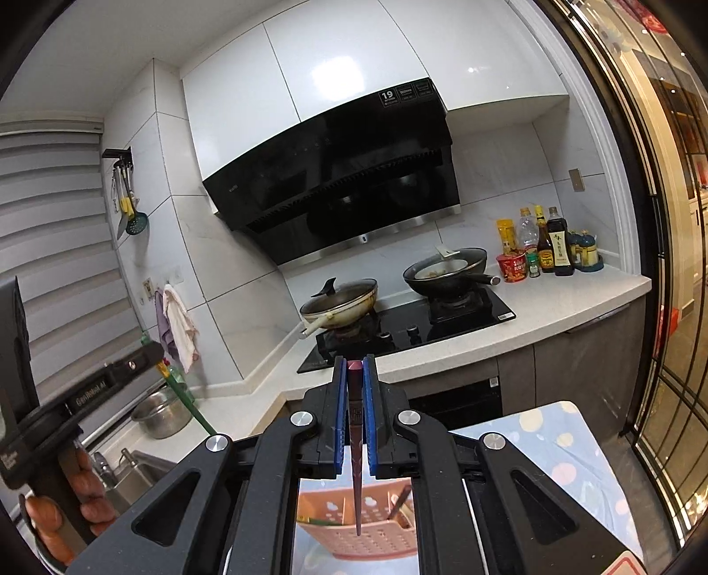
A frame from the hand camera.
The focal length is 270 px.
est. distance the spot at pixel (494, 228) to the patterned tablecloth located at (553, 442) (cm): 99.2
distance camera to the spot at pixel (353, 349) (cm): 96.0
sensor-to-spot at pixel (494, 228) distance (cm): 110.8
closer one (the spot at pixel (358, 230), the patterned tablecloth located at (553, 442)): patterned tablecloth located at (553, 442)
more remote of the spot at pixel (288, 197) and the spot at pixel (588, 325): spot at pixel (288, 197)
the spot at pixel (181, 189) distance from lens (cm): 78.5
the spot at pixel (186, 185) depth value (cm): 81.1
